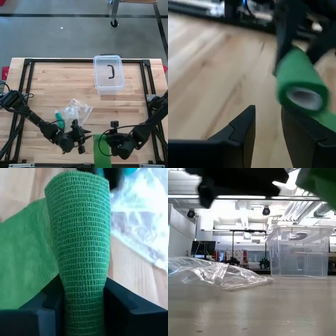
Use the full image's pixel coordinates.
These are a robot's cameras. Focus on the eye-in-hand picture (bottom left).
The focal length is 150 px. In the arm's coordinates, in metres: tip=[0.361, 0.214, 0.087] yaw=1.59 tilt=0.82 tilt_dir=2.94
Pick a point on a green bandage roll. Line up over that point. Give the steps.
Green bandage roll: at (80, 238)
Where the gripper would land: (82, 278)
Gap right in the image ≈ -0.013 m
Gap up in the image ≈ 0.010 m
Image right, in the arm's axes = (cos(yaw), sin(yaw)) = (cos(1.59), sin(1.59)) = (-0.019, 1.000)
Image up, in the arm's axes = (-sin(yaw), cos(yaw)) = (-1.000, -0.019)
Move = gap right × image right + gap up × image up = -0.013 × (-0.019, 1.000) + 0.010 × (-1.000, -0.019) = (-0.010, -0.013) m
New position = tip + move = (0.361, 0.214) + (-0.010, -0.013) = (0.351, 0.201) m
Distance to move = √((-0.010)² + (-0.013)²) = 0.016 m
Lined up before moving (within 0.02 m)? 0.016 < 0.02, so yes
